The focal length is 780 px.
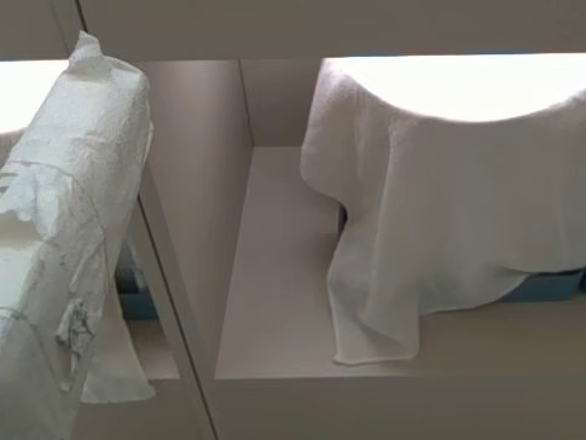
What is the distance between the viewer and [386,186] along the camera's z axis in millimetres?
756

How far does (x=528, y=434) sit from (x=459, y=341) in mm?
155

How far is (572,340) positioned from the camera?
2.664 feet

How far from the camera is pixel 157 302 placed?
74.9 centimetres

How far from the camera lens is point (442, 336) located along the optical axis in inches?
32.79

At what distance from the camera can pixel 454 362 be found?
81.6 cm

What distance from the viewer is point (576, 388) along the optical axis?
812 millimetres

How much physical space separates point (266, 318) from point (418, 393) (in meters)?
0.180

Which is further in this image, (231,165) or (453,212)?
(231,165)

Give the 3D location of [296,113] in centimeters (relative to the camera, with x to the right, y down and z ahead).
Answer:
(0.7, -13.9, 101.9)

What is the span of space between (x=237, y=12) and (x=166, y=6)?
46 mm

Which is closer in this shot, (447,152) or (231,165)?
(447,152)

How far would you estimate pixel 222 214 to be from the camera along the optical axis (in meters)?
0.881

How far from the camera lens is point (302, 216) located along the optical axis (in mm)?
956

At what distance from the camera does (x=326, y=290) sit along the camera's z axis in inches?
34.92

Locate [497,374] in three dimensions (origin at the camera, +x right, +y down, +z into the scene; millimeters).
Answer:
(210, 156, 804)

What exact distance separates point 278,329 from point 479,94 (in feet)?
1.092

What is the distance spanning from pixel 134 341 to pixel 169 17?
444 millimetres

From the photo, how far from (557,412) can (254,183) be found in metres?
0.451

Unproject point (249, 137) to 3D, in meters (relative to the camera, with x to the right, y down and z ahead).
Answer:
(-0.053, -0.108, 1.026)
